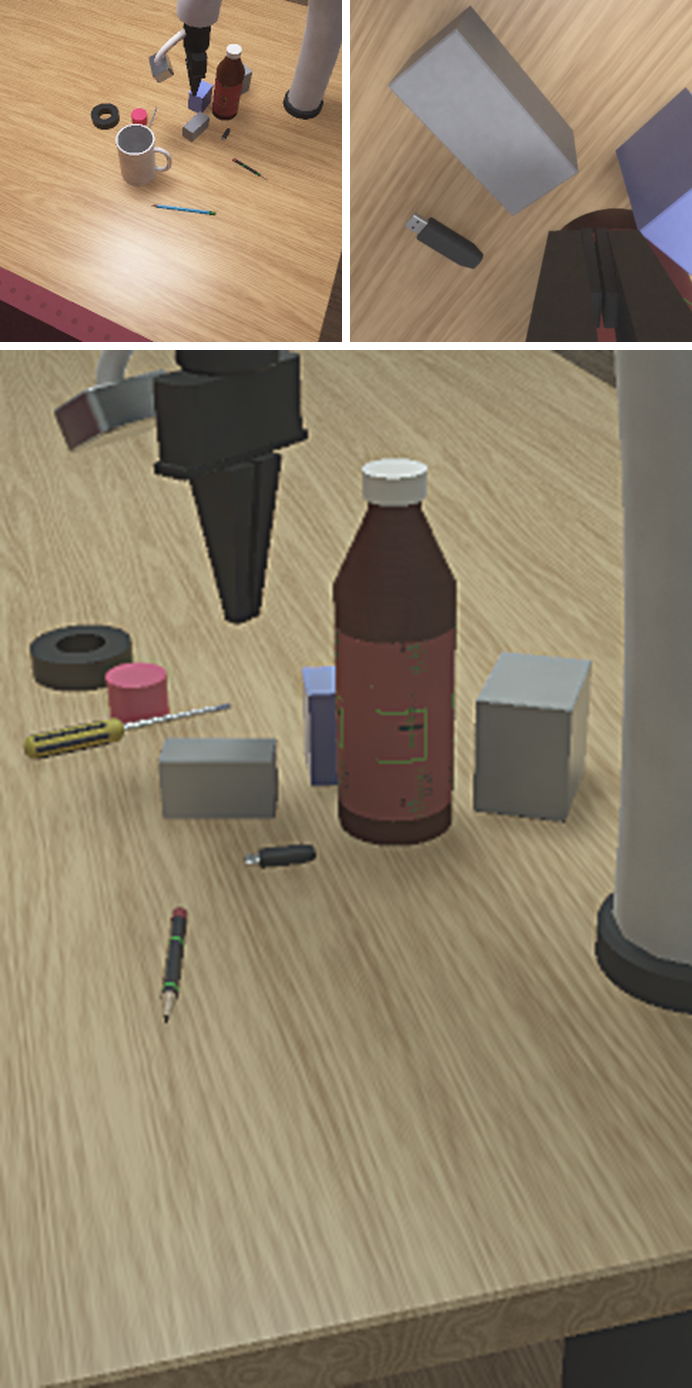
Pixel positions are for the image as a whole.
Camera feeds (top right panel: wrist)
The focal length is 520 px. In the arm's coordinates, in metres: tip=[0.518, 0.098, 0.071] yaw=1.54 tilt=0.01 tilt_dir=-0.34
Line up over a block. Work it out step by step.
Block: at (488, 112)
Going straight down, the gripper lands at: (569, 84)
Gap right in the picture ≈ -0.027 m
Gap up in the picture ≈ 0.003 m
Picture right, in the arm's axes = (cos(yaw), sin(yaw)) = (cos(1.54), sin(1.54)) = (0.031, 1.000)
Picture up, in the arm's axes = (-sin(yaw), cos(yaw)) = (-1.000, 0.031)
Move = gap right * picture right + gap up * picture up = -0.027 * (0.031, 1.000) + 0.003 * (-1.000, 0.031) = (-0.004, -0.027) m
New position = tip + move = (0.518, 0.098) + (-0.004, -0.027) = (0.514, 0.071) m
Distance to move = sqrt((-0.004)^2 + (-0.027)^2) = 0.027 m
Lined up before moving (within 0.02 m)? 0.027 >= 0.02, so no
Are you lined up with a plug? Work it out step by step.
Plug: at (445, 241)
Going straight down, the gripper lands at: (569, 84)
Gap right in the picture ≈ -0.051 m
Gap up in the picture ≈ -0.065 m
Picture right, in the arm's axes = (cos(yaw), sin(yaw)) = (cos(1.54), sin(1.54)) = (0.031, 1.000)
Picture up, in the arm's axes = (-sin(yaw), cos(yaw)) = (-1.000, 0.031)
Move = gap right * picture right + gap up * picture up = -0.051 * (0.031, 1.000) + (-0.065) * (-1.000, 0.031) = (0.063, -0.053) m
New position = tip + move = (0.518, 0.098) + (0.063, -0.053) = (0.581, 0.045) m
Distance to move = sqrt(0.063^2 + (-0.053)^2) = 0.082 m
Lined up (within 0.02 m)? 0.082 >= 0.02, so no
